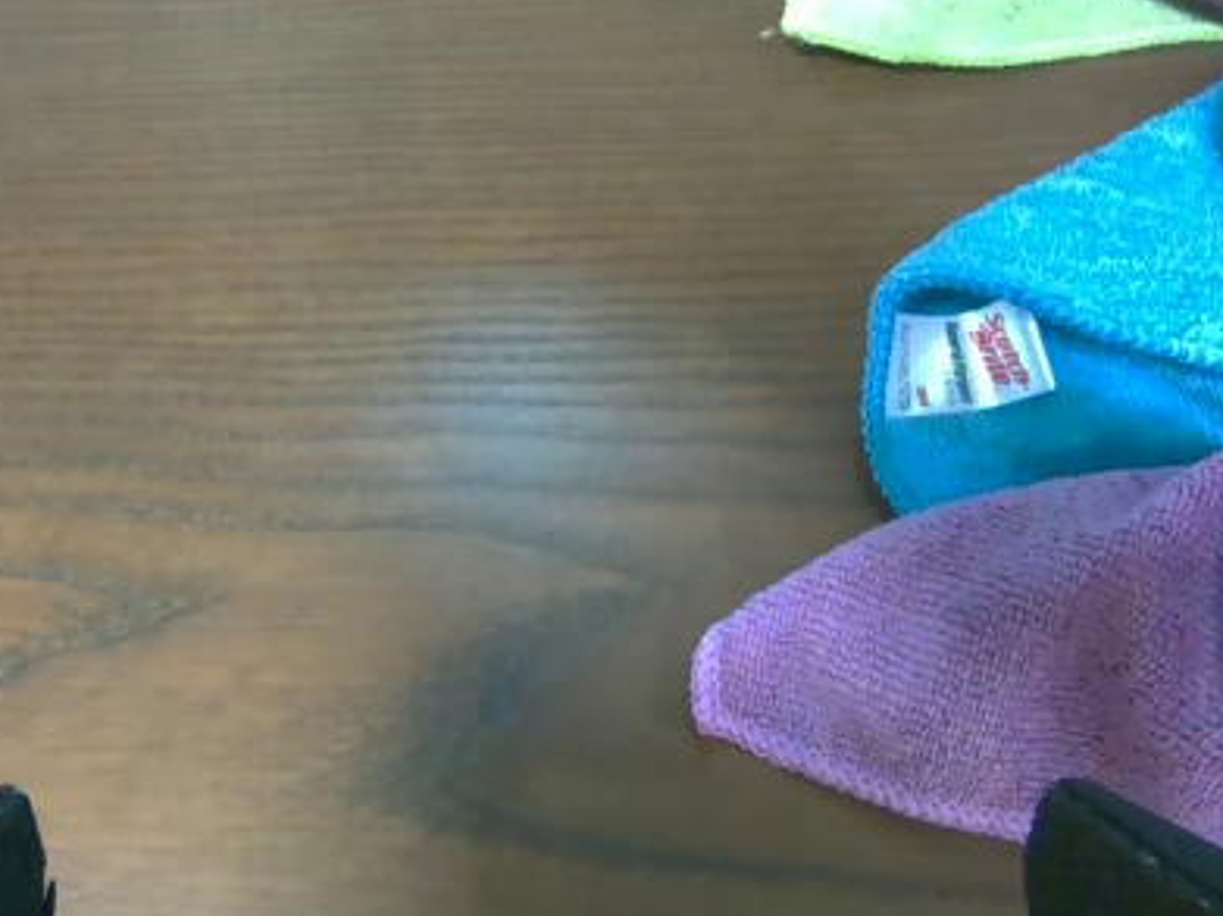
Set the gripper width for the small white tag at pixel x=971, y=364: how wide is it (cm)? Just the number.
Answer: 1.8
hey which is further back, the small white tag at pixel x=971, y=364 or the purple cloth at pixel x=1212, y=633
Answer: small white tag
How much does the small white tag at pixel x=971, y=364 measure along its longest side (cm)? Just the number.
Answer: 2.8
